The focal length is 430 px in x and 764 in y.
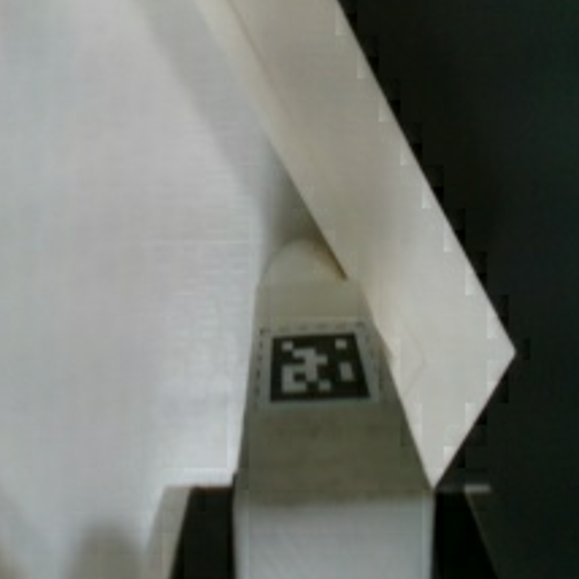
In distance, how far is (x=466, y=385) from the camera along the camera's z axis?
13.3 centimetres

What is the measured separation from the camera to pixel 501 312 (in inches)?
6.26

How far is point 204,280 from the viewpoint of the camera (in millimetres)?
153

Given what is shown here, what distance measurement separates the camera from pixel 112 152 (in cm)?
14.5

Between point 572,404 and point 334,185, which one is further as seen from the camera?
point 572,404

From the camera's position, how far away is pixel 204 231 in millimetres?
150

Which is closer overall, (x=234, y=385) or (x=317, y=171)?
(x=317, y=171)

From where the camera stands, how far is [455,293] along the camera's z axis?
0.129 m

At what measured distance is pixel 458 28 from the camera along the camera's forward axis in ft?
0.470

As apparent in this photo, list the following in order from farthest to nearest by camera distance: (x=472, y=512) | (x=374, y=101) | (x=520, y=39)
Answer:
(x=520, y=39) > (x=374, y=101) > (x=472, y=512)

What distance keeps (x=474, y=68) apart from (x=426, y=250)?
47mm

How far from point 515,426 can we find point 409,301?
0.070 meters

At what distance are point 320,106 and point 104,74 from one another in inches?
2.89

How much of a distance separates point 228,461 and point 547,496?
128 mm

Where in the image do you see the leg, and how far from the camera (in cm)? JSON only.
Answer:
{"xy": [320, 372], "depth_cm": 8.3}

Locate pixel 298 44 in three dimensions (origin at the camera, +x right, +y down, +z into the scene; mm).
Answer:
(3, -37, 116)

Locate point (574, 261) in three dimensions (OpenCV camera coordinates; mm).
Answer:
(106, -6, 157)

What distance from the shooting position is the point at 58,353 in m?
0.156
